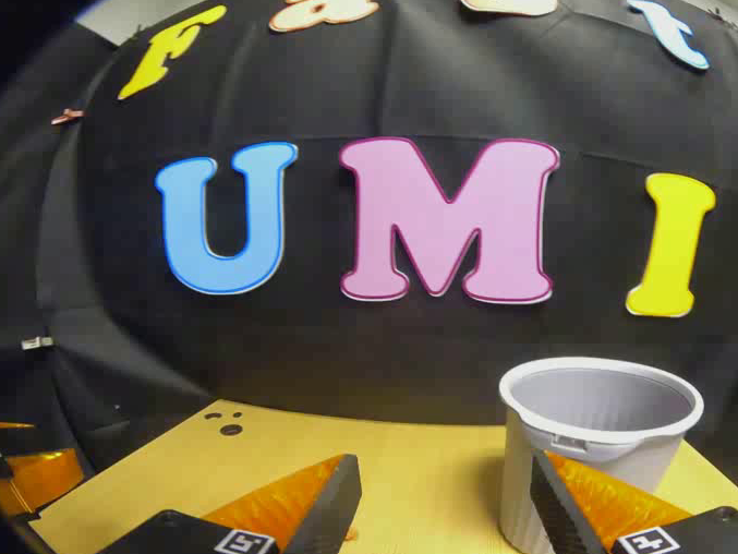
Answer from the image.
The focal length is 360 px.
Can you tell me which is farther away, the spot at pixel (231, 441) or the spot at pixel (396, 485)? the spot at pixel (231, 441)
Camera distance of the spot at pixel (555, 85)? 439 millimeters
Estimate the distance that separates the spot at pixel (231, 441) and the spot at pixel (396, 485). 352 millimeters
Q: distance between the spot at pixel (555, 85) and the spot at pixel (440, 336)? 536 millimeters
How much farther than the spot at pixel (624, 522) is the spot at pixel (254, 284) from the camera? 572 millimeters
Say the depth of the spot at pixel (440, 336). 580 millimeters
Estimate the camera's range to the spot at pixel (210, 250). 632 millimeters
